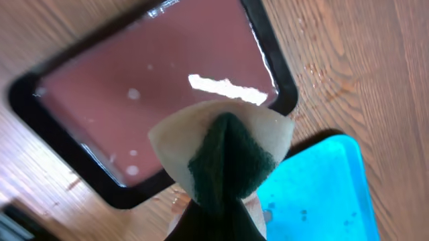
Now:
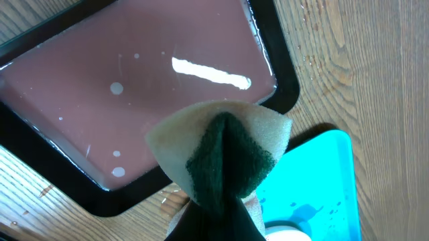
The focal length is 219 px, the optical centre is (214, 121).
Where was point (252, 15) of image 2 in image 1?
[252, 28]
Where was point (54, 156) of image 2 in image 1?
[81, 153]
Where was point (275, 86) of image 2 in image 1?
[277, 92]
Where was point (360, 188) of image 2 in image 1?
[378, 199]
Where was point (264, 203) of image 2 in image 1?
[273, 208]
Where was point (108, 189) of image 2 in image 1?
[124, 186]
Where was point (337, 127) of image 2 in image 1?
[344, 133]
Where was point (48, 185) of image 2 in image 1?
[74, 179]
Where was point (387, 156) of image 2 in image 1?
[404, 165]
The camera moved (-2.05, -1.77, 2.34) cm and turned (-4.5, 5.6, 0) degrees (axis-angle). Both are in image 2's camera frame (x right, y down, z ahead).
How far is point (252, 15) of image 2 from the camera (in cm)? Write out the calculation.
In image 1: (252, 28)
Lens distortion: small
With the camera's turn undone = (252, 28) rotated by (4.5, -5.6, 0) degrees = (231, 8)
Shift in x = 231 - 252 = -21 px
Pixels from centre = 231 - 214 = 17 px
Depth = (focal length × move right - pixels from centre × move ahead) / shift = (219 × (-2.05) - 17 × 2.34) / (-21) = (-448.95 - 39.78) / (-21) = -488.73 / (-21) = 23.3 cm
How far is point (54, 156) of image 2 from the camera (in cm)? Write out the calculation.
In image 1: (81, 153)
Lens distortion: small
With the camera's turn undone = (81, 153) rotated by (4.5, -5.6, 0) degrees = (51, 137)
Shift in y = 137 - 156 = -19 px
Pixels from centre = 137 - 121 = 16 px
Depth = (focal length × move down - pixels from centre × move ahead) / shift = (219 × (-1.77) - 16 × 2.34) / (-19) = (-387.63 - 37.44) / (-19) = -425.07 / (-19) = 22.4 cm
